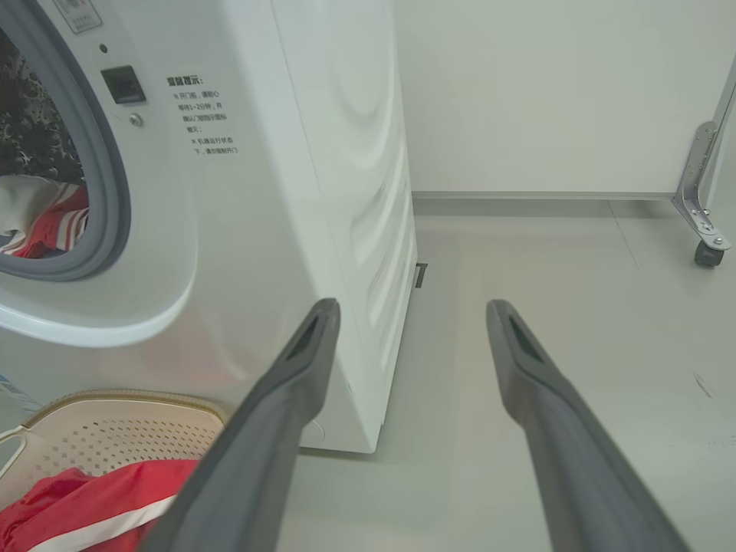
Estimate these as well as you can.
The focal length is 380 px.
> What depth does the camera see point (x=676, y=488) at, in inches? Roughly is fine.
It's 16 in away.
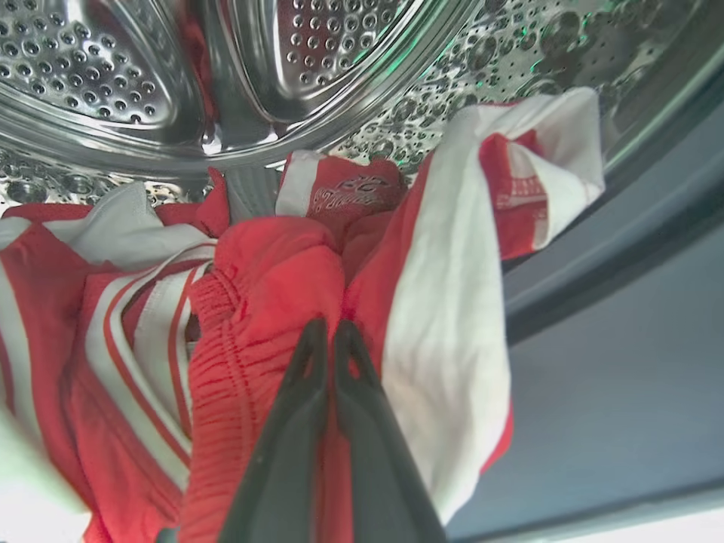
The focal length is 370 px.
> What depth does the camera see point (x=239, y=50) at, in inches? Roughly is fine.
It's 12 in away.
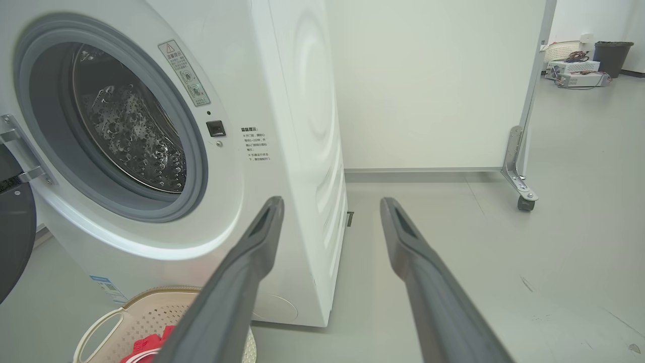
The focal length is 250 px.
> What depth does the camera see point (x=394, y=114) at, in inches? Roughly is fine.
It's 34 in away.
